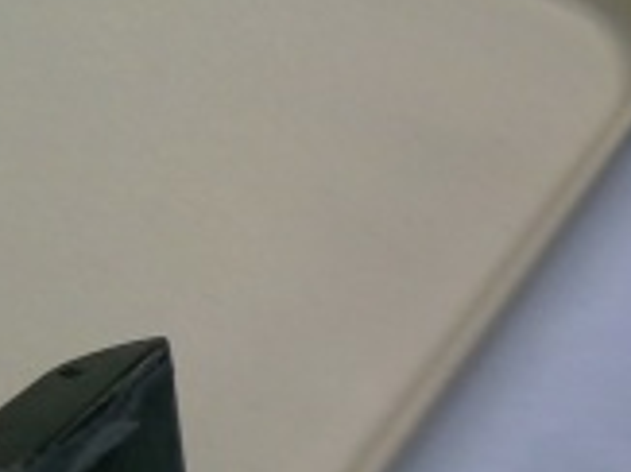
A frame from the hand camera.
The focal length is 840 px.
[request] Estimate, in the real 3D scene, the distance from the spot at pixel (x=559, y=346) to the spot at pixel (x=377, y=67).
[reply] approx. 8.7 cm
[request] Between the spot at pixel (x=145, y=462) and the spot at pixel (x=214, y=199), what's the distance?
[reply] approx. 11.5 cm
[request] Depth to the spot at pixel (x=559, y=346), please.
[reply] approx. 15.7 cm
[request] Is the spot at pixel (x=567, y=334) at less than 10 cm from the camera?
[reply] no
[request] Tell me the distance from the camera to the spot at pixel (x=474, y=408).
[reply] approx. 15.3 cm
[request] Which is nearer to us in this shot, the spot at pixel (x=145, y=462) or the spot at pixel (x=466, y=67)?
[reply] the spot at pixel (x=145, y=462)
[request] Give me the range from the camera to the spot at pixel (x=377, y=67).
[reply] approx. 21.0 cm
